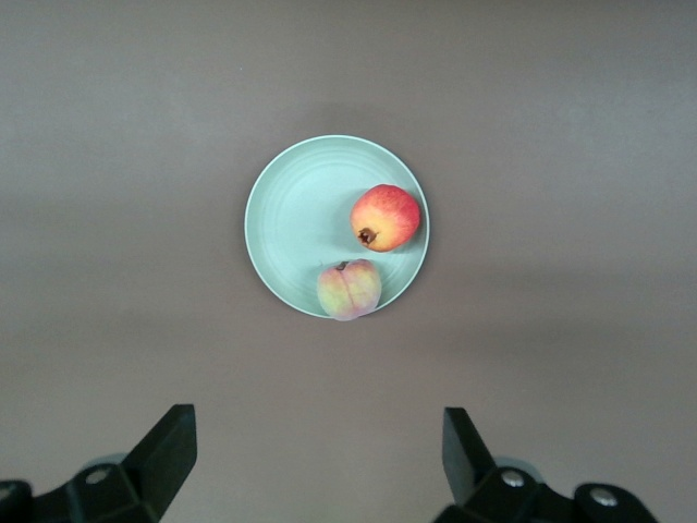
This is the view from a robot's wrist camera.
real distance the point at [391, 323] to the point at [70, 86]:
51 centimetres
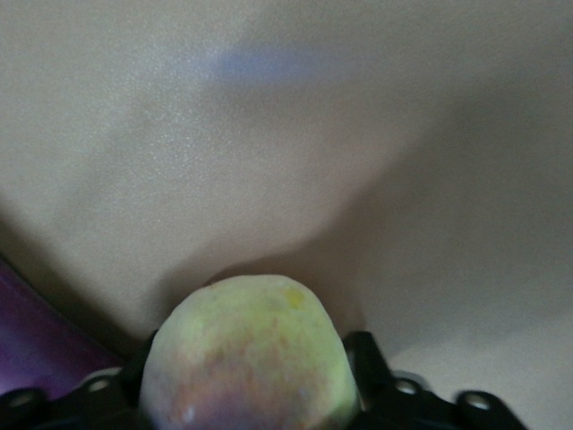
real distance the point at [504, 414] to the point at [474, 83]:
10 centimetres
